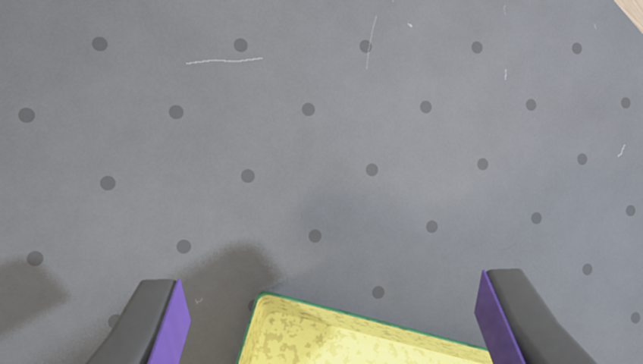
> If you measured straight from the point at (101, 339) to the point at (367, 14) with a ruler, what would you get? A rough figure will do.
0.14 metres
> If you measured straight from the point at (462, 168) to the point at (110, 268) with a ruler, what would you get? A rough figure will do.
0.13 metres
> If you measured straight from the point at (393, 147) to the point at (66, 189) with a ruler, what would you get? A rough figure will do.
0.11 metres
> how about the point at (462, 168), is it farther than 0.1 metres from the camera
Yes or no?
Yes
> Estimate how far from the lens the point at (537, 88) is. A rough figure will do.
0.19 metres
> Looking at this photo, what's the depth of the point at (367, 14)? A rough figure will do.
0.17 metres
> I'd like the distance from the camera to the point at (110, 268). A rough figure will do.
0.15 metres
